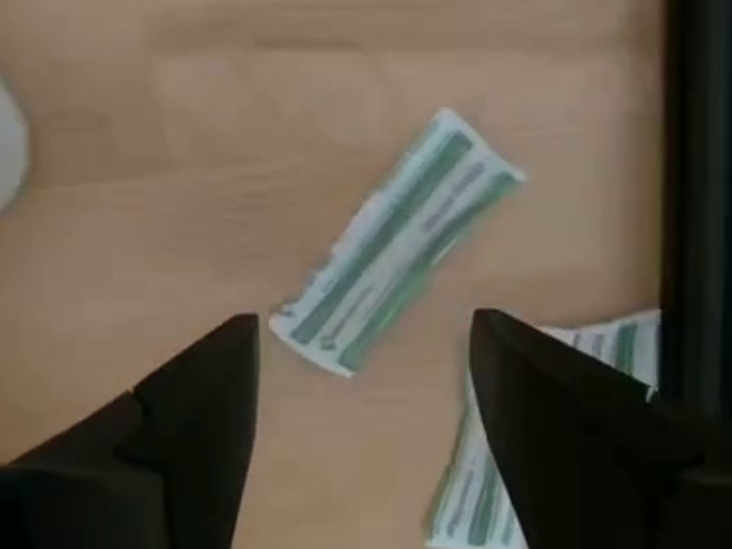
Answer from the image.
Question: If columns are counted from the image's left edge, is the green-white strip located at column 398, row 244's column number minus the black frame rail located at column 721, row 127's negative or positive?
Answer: negative

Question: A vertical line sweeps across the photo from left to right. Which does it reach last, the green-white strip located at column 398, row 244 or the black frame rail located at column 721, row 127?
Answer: the black frame rail

